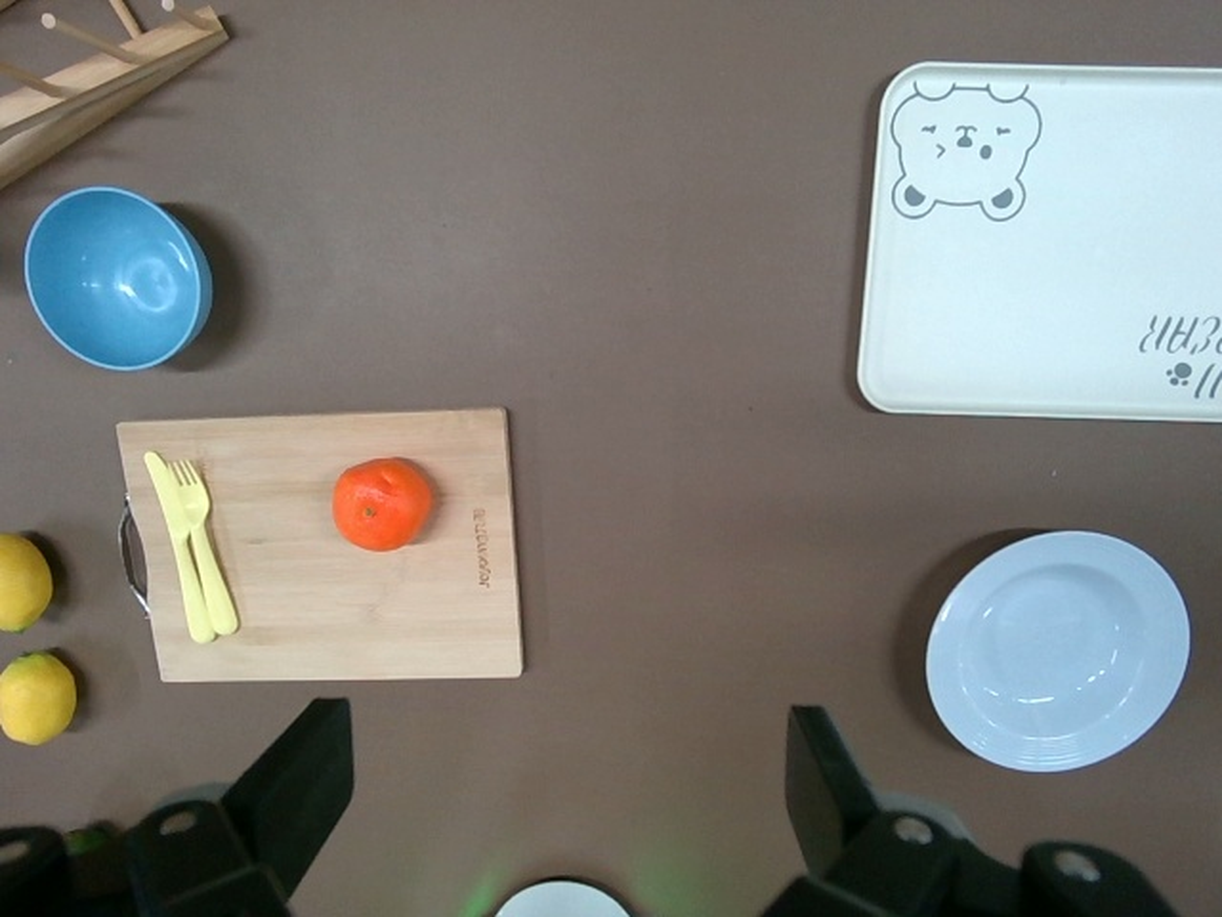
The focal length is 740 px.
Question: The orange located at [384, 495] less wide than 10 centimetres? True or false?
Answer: true

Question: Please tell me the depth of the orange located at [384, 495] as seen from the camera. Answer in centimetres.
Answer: roughly 56.9 centimetres

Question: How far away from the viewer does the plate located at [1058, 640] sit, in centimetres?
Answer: roughly 64.8 centimetres

